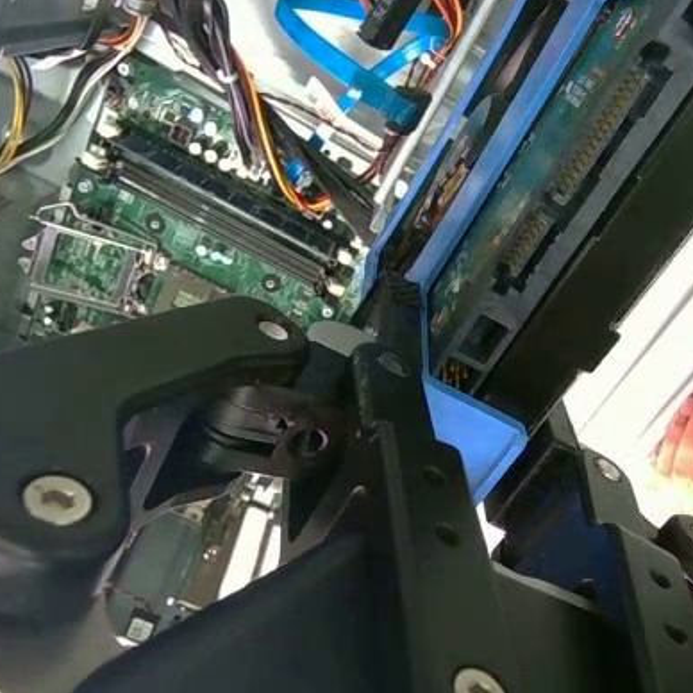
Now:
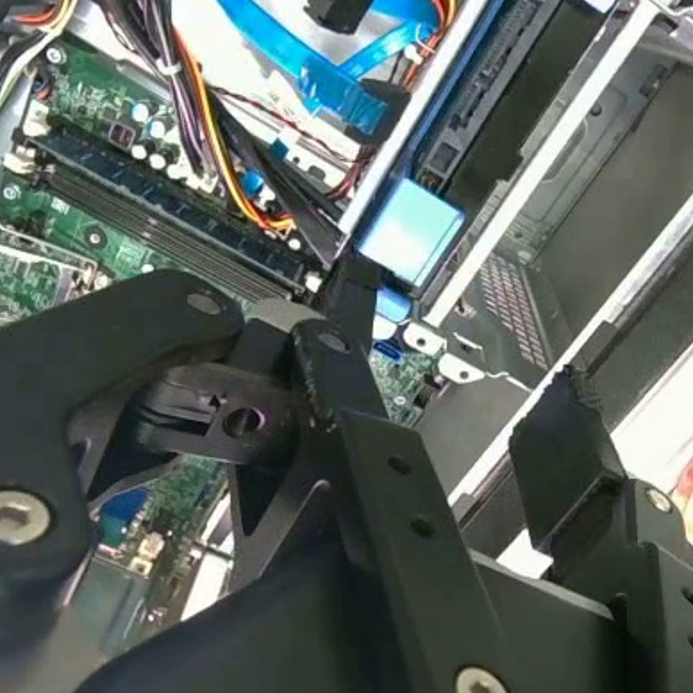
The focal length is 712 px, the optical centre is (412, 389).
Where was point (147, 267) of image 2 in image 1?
[200, 250]
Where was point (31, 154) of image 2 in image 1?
[102, 153]
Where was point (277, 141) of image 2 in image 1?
[314, 136]
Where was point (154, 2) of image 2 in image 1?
[217, 26]
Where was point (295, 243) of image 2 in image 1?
[328, 224]
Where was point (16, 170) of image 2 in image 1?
[92, 166]
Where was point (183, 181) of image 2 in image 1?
[232, 172]
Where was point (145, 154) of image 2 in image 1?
[200, 150]
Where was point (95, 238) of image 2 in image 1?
[155, 224]
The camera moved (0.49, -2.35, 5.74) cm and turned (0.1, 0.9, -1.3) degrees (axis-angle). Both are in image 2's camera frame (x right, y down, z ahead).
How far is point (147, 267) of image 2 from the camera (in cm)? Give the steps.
In image 1: (200, 250)
Lens distortion: small
Without the rotation = (200, 250) rotated by (-0.1, -0.9, 1.3) degrees = (191, 246)
Disparity in x = 191 - 147 = 44 px
Pixels from centre = 191 - 412 = -221 px
Depth = (focal length * move right - pixels from centre * move ahead) / disparity = (712 * 0.49 - (-221) * 5.74) / 44 = (348.88 - (-1268.54)) / 44 = 1617.42 / 44 = 36.8 cm
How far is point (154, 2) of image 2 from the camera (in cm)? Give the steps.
In image 1: (217, 26)
Lens distortion: small
Without the rotation = (217, 26) rotated by (-0.1, -0.9, 1.3) degrees = (213, 22)
Disparity in x = 213 - 154 = 59 px
Pixels from centre = 213 - 412 = -199 px
Depth = (focal length * move right - pixels from centre * move ahead) / disparity = (712 * 0.49 - (-199) * 5.74) / 59 = (348.88 - (-1142.26)) / 59 = 1491.14 / 59 = 25.3 cm
